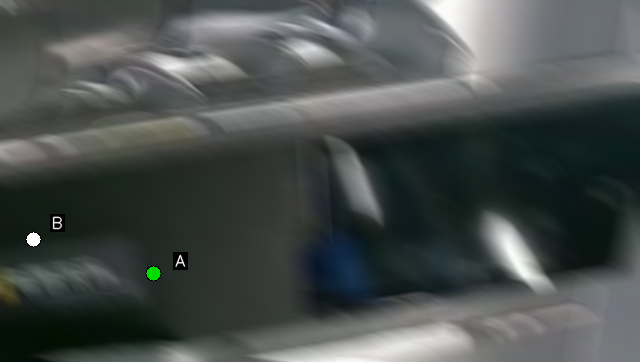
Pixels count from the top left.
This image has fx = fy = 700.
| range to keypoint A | 44.7 cm. |
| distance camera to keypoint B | 42.2 cm. |
